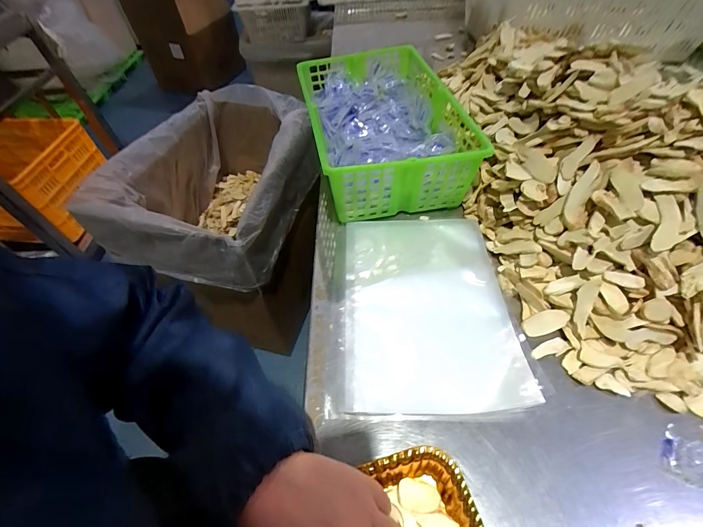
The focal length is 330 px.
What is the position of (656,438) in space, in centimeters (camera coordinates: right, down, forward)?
(27.9, 16.0, 30.6)

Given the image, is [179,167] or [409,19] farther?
[179,167]

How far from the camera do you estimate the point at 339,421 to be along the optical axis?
320 millimetres

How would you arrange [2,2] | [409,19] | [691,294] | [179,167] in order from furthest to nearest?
[2,2]
[179,167]
[409,19]
[691,294]

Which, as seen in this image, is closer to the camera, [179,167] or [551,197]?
[551,197]

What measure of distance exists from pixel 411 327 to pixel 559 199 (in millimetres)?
235

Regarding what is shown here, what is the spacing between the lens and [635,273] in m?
0.354

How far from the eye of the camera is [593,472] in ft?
0.961

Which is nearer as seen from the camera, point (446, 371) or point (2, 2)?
point (446, 371)

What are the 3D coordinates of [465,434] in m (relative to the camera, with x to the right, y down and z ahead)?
(0.107, 0.160, 0.311)

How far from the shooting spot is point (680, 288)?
337 mm

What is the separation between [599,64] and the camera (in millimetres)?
394

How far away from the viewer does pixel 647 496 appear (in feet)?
0.919

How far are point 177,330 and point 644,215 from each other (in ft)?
1.532

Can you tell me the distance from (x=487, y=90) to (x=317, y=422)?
0.537 m

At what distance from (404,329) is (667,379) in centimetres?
26.1

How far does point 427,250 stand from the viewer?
1.428ft

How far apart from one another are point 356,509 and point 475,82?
596mm

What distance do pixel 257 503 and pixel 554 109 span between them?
50.1cm

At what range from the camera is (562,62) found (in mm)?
424

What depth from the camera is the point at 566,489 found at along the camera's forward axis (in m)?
0.286

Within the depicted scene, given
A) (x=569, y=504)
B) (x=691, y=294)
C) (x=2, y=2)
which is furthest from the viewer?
(x=2, y=2)

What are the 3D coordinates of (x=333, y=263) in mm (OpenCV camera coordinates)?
(-24, 0, 447)
